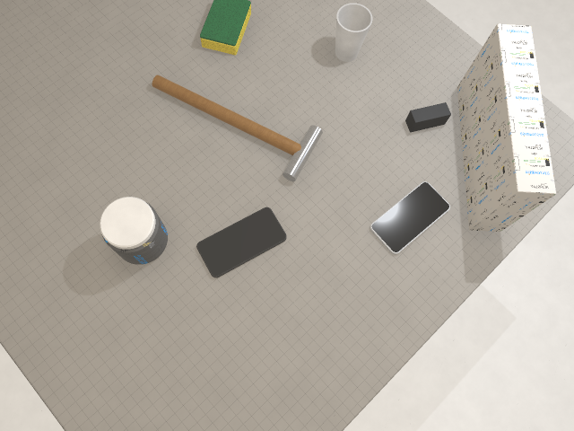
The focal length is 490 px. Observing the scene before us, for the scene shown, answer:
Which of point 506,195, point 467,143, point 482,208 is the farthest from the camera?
point 467,143

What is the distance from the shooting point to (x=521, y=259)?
1.793 meters

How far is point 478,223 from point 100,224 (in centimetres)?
61.8

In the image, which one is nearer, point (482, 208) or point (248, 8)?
point (482, 208)

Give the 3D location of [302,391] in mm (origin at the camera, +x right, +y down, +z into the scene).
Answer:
(25, 278, 777)

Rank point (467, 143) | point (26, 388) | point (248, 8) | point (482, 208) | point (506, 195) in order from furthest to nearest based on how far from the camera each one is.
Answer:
point (26, 388), point (248, 8), point (467, 143), point (482, 208), point (506, 195)

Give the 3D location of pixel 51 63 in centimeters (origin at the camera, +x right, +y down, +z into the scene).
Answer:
(-45.9, -29.6, 96.0)

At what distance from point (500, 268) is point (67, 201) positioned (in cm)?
149.1

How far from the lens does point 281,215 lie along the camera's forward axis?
2.868 feet

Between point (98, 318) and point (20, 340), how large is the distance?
0.124m

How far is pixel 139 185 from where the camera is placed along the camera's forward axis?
2.896 feet

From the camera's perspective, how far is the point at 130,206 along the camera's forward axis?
2.498 ft

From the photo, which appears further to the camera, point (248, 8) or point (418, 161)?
point (248, 8)

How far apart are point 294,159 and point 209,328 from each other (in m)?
0.327

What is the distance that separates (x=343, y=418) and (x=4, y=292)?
1.923ft

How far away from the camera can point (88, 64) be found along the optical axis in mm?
963

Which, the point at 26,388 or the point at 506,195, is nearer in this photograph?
the point at 506,195

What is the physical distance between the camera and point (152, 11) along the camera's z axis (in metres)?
1.012

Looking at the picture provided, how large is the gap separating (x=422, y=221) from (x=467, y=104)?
24.2cm

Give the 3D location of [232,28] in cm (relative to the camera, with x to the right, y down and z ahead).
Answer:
(-10.6, -36.6, 96.4)

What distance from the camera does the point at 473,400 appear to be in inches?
63.94

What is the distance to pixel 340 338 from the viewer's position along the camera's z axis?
0.807 metres

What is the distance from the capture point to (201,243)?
0.843m
